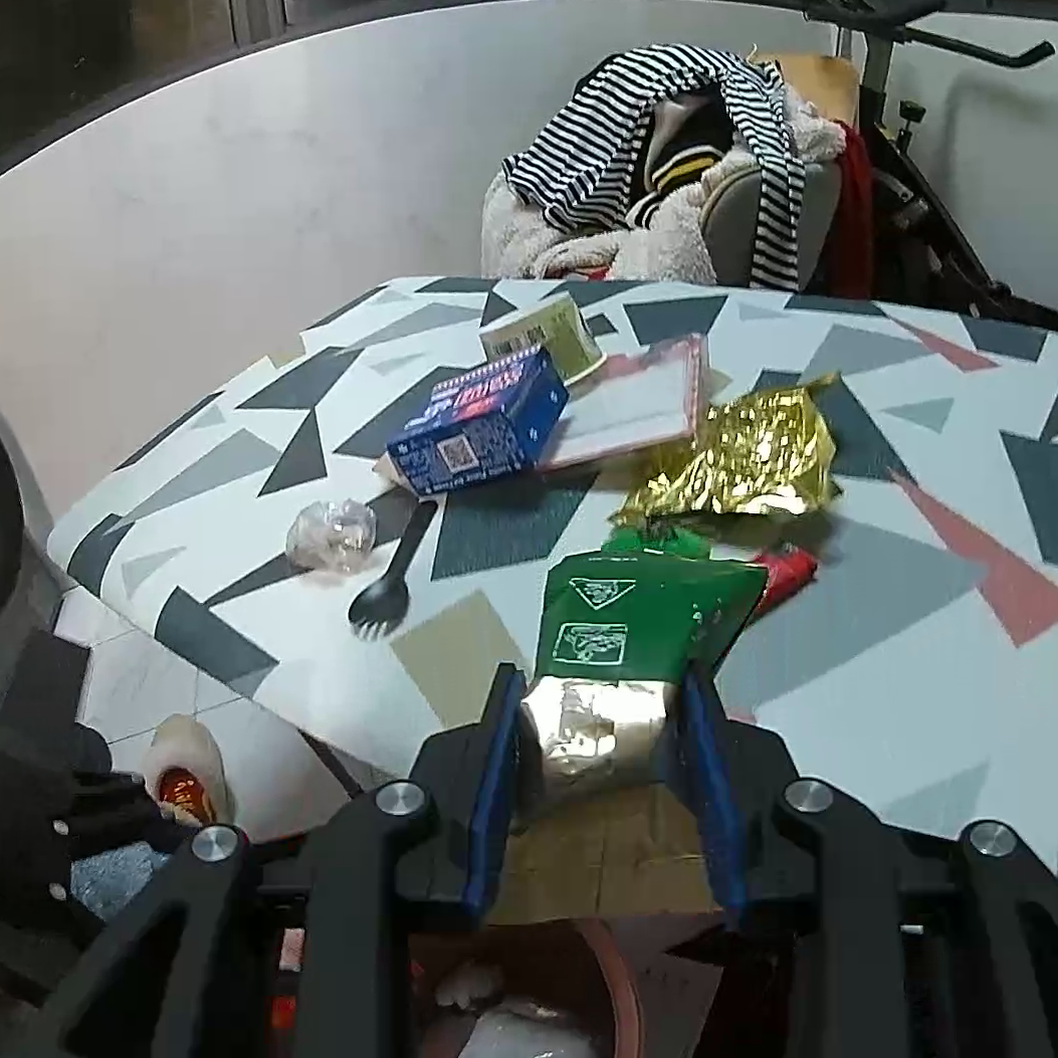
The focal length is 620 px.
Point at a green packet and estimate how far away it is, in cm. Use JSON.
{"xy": [632, 611], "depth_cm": 11.8}
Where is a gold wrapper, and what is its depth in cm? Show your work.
Location: (743, 460)
Opposite edges: (628, 490), (835, 442)
Span in the image = √((835 − 628)² + (490 − 442)²) = 212 px
Physical span ≈ 11.4 cm
Distance from the camera = focal length × physical span / span in the image = 620 × 11.4 / 212 = 33.3 cm
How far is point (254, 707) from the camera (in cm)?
84.8
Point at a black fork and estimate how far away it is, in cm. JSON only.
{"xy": [396, 571], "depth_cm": 30.4}
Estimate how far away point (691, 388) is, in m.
0.36
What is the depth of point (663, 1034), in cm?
42.7
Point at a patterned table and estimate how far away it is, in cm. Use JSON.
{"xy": [1054, 691], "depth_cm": 19.8}
